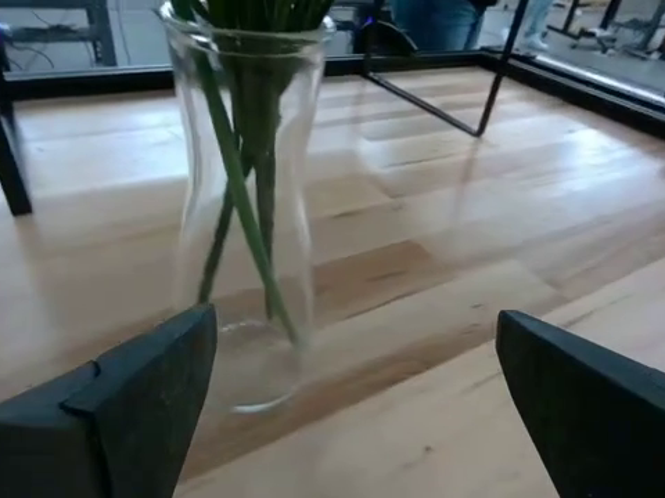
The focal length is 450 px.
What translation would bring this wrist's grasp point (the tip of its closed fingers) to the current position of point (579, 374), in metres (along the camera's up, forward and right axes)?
(-0.002, -0.031, 0.036)

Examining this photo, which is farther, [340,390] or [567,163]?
[567,163]

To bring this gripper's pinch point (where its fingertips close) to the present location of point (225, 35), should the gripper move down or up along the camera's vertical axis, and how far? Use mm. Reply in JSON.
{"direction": "up", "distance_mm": 71}

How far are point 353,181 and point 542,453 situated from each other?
0.276 metres

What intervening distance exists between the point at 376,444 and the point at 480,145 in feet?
1.109

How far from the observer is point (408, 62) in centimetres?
62.4

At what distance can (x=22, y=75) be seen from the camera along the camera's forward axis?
411mm

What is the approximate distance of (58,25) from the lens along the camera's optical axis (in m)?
2.622

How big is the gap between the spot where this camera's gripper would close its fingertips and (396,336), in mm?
120

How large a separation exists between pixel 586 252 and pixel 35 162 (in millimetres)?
395

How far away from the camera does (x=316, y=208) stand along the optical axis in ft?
1.027

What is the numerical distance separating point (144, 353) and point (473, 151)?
1.315 feet

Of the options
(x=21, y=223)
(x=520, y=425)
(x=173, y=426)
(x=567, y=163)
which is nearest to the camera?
(x=173, y=426)

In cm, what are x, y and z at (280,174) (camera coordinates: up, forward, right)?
(2.5, 14.9, -1.7)

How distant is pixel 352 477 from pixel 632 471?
4.57 inches

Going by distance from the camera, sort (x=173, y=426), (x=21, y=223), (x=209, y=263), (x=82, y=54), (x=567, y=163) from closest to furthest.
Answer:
(x=173, y=426), (x=209, y=263), (x=21, y=223), (x=567, y=163), (x=82, y=54)

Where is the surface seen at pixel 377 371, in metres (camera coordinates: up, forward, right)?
(-0.056, 0.206, 0.021)

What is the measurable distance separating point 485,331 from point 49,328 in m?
0.213

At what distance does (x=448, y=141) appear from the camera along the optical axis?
1.435 feet

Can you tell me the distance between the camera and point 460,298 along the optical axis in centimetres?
25.3

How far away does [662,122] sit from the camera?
1.671ft

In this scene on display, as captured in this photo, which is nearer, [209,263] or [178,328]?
[178,328]

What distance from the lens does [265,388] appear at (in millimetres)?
191

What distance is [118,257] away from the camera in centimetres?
24.8

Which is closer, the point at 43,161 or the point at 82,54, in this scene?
the point at 43,161

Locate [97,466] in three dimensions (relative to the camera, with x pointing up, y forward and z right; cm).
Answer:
(-3.0, 5.9, -3.2)

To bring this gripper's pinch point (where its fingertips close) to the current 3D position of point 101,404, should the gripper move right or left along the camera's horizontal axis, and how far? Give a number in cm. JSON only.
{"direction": "left", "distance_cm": 3.9}
